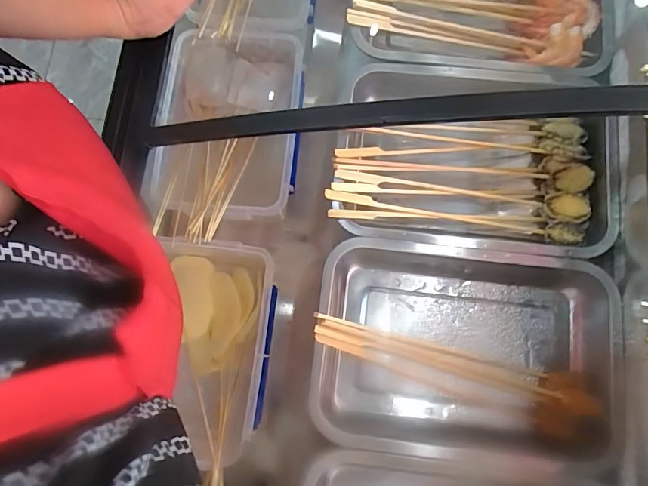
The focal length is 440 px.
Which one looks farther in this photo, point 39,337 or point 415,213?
point 415,213

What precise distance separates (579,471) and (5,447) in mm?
488

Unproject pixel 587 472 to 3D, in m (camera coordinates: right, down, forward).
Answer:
(0.263, 0.229, 0.437)

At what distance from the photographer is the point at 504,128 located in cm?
51.1

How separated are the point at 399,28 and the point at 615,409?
48.6 centimetres

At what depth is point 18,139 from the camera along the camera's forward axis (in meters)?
0.258

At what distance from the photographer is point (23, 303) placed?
21.6 centimetres

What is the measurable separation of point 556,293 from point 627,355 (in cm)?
9.1

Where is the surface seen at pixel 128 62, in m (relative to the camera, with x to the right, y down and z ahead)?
(-0.217, -0.201, 0.487)

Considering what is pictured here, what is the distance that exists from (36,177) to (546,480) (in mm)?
519

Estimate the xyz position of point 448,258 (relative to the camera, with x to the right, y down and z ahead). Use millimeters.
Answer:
(135, 17, 478)

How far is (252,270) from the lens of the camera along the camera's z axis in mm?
588

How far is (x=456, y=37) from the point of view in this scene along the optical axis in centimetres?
53.9

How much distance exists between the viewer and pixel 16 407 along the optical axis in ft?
0.666

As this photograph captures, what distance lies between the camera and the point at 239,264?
0.589 meters

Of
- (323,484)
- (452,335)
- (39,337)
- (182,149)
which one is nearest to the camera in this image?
(39,337)

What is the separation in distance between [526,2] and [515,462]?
530 mm

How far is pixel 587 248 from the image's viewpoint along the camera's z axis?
1.546ft

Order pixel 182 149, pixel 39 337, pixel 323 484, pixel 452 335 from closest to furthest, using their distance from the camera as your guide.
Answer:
pixel 39 337, pixel 323 484, pixel 452 335, pixel 182 149

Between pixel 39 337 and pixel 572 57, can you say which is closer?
pixel 39 337

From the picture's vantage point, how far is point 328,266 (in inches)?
19.29

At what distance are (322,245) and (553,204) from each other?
0.986 feet

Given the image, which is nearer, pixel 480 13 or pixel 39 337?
pixel 39 337
